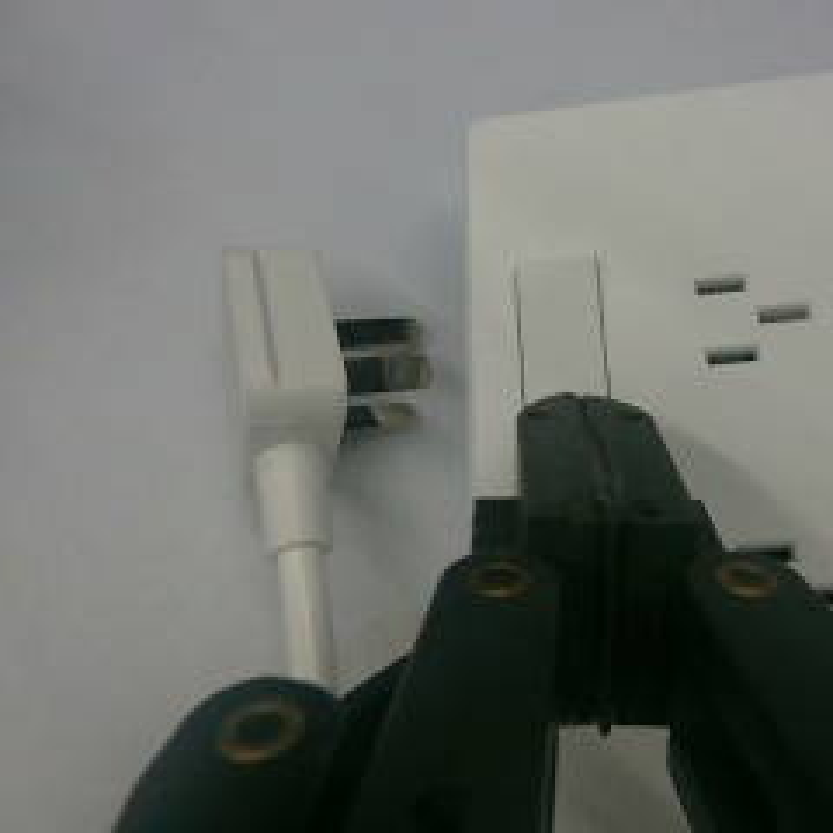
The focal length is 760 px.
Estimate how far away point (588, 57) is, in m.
0.18
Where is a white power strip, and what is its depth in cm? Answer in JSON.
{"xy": [747, 348], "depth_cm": 11.8}
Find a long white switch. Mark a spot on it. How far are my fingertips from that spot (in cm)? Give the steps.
Where the fingertips would meet: pixel (572, 459), depth ≈ 11.2 cm
Long white switch: pixel (560, 321), depth ≈ 12.3 cm
Forward = object depth - fingertip depth = 12.3 - 11.2 = 1.1 cm
Right of the fingertips ≈ -0.1 cm
Down from the fingertips ≈ -2.2 cm
Straight-line distance = √(forward² + right² + down²) = √(1.1² + (-0.1)² + (-2.2)²) = 2.5 cm
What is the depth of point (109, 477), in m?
0.15
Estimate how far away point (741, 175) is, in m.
0.13
